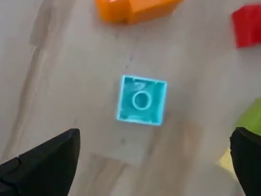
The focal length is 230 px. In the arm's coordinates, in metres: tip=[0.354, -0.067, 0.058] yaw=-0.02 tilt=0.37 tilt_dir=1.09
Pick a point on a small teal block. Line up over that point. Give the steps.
Small teal block: at (142, 100)
Where the gripper would land: (136, 123)
Offset right in the image: about 0.005 m
Offset up in the image: about 0.016 m
Image right, in the arm's axes = (cos(yaw), sin(yaw)) = (cos(-0.02), sin(-0.02)) = (1.000, -0.020)
Image up, in the arm's axes = (-sin(yaw), cos(yaw)) = (0.020, 1.000)
Move = offset right * image right + offset up * image up = 0.005 * (1.000, -0.020) + 0.016 * (0.020, 1.000) = (0.005, 0.016) m
Target = tip + move = (0.354, -0.067) + (0.005, 0.016) = (0.359, -0.051) m
Distance to move = sqrt(0.005^2 + 0.016^2) = 0.017 m
Lined up already (within 0.02 m)? 0.017 < 0.02, so yes
